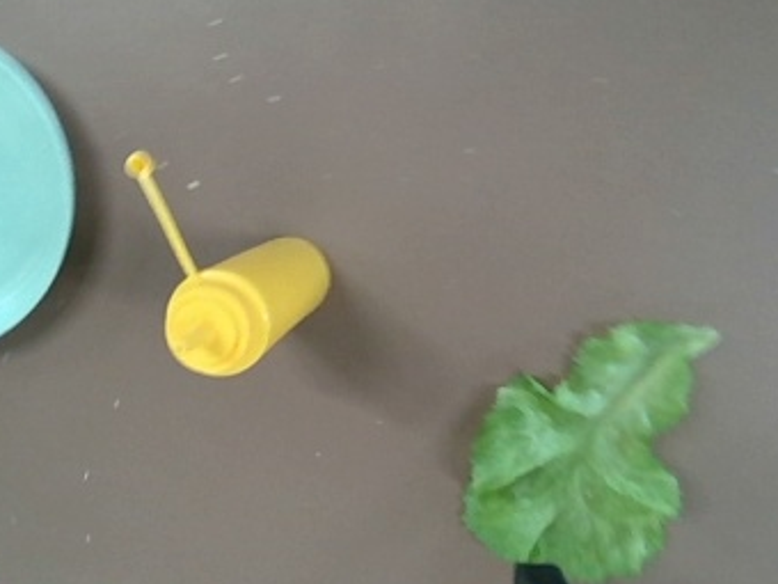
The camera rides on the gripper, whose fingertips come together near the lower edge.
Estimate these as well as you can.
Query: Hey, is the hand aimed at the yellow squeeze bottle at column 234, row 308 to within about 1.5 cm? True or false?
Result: False
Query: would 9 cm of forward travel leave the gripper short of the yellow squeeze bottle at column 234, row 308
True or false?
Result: True
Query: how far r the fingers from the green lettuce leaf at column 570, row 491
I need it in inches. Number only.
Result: 14.3
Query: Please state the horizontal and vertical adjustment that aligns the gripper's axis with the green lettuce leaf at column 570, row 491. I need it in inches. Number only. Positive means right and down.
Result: [6.0, 4.1]
